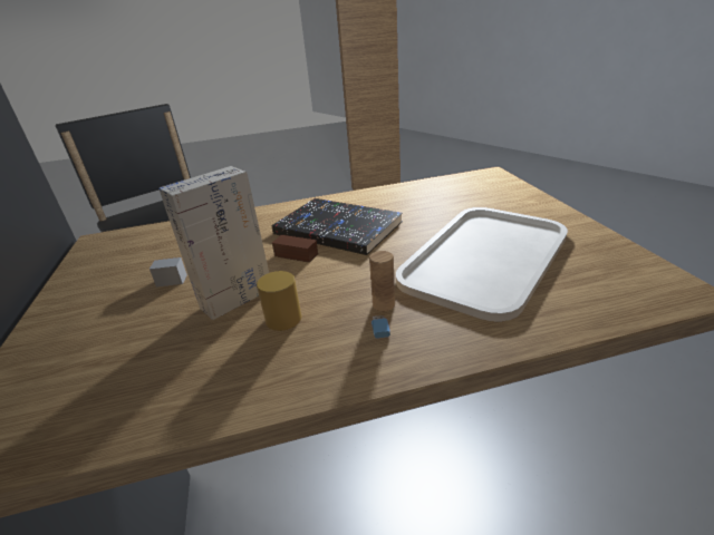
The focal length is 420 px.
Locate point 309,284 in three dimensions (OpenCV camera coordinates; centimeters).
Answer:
(-6.8, 2.5, 59.9)

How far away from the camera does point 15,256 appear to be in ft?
2.035

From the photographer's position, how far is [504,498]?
110.5 cm

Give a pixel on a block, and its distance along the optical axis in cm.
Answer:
(167, 272), 61.5 cm

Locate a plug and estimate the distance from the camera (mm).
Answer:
(380, 327), 494 mm

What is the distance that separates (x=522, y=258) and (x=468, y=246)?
8.2 cm

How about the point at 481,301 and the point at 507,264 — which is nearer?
the point at 481,301

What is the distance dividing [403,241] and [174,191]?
14.15 inches

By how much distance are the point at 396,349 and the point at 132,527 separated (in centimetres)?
72.1

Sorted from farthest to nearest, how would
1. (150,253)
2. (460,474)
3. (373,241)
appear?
(460,474) → (150,253) → (373,241)

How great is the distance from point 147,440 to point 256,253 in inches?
9.90

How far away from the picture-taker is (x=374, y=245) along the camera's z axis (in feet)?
2.223

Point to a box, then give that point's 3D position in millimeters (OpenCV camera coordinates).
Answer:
(218, 237), at (-169, -36, 510)

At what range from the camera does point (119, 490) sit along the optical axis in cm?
79.5

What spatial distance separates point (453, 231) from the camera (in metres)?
0.698

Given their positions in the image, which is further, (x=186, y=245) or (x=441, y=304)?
(x=441, y=304)

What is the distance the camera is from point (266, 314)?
1.673 ft

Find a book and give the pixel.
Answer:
(339,225)

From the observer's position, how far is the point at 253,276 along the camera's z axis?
0.566 m

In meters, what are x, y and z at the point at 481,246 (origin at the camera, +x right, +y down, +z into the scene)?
(0.192, -0.032, 0.648)

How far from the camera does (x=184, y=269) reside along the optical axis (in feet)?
2.105
